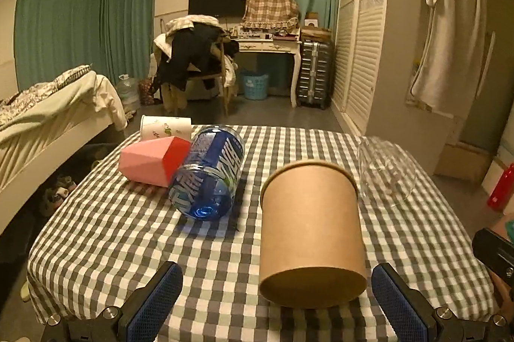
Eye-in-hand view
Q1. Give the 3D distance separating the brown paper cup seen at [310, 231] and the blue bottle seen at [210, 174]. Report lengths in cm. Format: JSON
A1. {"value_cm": 11.1}

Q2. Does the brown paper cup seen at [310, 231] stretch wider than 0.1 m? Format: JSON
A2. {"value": false}

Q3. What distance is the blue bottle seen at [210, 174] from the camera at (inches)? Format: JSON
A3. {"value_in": 7.9}

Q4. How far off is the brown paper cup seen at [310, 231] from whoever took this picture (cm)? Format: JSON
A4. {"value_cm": 13.6}

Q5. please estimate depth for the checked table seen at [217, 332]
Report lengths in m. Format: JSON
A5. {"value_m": 0.145}

